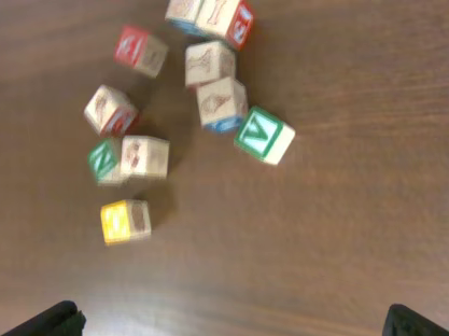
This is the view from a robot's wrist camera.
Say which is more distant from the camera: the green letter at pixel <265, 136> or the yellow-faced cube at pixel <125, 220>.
yellow-faced cube
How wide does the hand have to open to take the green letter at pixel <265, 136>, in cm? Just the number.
4
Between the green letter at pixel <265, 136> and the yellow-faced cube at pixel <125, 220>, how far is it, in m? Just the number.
0.14
